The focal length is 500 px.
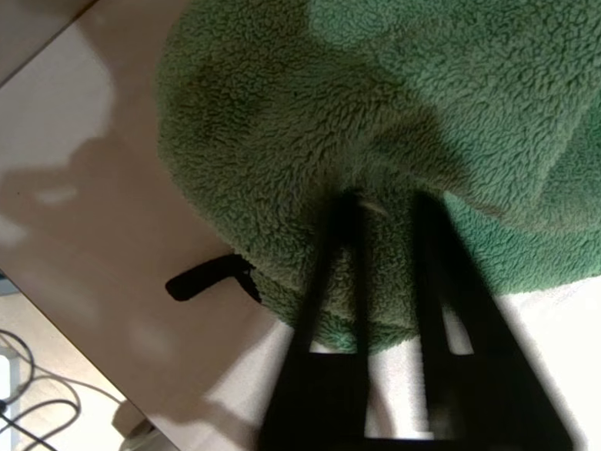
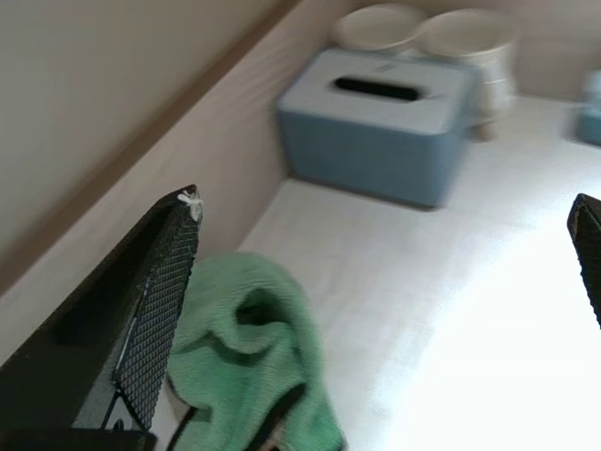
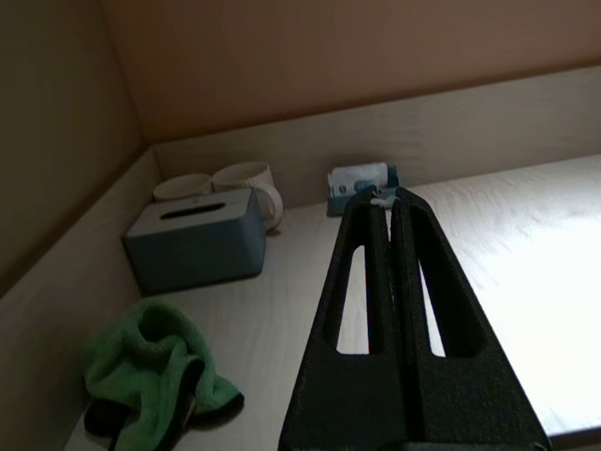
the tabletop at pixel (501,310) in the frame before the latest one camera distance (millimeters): 381
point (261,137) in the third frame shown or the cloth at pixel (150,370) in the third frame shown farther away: point (261,137) in the third frame shown
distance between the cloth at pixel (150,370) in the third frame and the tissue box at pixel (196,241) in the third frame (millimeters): 207
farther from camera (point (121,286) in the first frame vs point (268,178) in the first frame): point (121,286) in the first frame
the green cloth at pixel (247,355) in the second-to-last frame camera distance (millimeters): 342
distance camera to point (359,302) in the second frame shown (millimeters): 408
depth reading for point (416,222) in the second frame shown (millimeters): 456
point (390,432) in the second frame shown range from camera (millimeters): 335
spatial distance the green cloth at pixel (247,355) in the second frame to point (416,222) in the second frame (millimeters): 205
